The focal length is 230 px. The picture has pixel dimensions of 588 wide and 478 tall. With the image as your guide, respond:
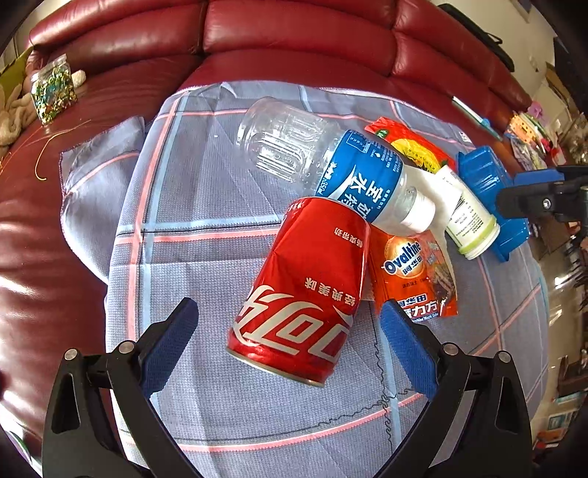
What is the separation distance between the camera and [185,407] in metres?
0.100

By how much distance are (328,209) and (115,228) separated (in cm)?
19.3

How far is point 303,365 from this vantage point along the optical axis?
0.081 metres

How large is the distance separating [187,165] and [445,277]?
0.786 feet

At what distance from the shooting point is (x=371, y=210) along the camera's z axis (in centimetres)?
14.2

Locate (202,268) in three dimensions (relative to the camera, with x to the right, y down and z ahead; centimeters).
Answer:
(-5.7, 2.0, 14.4)

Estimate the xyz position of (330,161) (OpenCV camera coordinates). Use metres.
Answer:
(0.028, -0.049, 0.136)

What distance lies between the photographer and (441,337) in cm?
14.5

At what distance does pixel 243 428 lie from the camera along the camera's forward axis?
100mm

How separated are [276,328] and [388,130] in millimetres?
272

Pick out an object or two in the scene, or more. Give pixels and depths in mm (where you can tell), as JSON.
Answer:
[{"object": "clear water bottle", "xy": [330, 169]}, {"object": "orange Ovaltine wrapper", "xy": [413, 274], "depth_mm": 127}, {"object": "dented red cola can", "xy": [304, 290], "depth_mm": 99}, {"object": "checked grey cloth", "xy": [206, 235], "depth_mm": 157}, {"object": "white tub", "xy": [469, 217], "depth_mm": 158}]

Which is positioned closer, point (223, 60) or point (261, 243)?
point (261, 243)

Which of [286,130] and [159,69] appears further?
[159,69]

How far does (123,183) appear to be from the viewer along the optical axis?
7.67 inches

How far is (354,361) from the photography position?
13.1 cm

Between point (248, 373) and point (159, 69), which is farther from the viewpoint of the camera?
point (159, 69)

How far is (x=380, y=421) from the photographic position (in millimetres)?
111

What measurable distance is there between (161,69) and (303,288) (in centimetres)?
65.1
